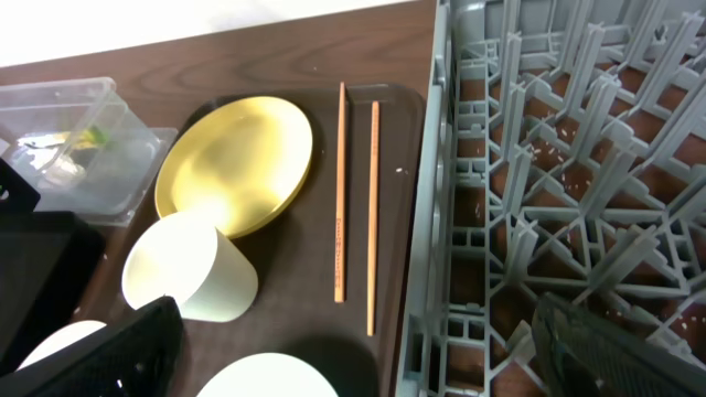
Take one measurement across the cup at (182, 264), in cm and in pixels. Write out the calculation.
Physical size: about 9.9 cm
Edges: (129, 254), (257, 278)
Apparent size = sqrt((257 - 129)^2 + (278 - 254)^2) = 130 px
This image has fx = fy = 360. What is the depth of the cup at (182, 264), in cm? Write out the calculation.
Depth = focal length * physical size / apparent size = 360 * 9.9 / 130 = 27.4 cm
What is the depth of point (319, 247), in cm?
32.1
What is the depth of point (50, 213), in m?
0.402
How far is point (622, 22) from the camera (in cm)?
33.4
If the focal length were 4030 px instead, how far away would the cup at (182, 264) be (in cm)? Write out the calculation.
Depth = focal length * physical size / apparent size = 4030 * 9.9 / 130 = 306.9 cm
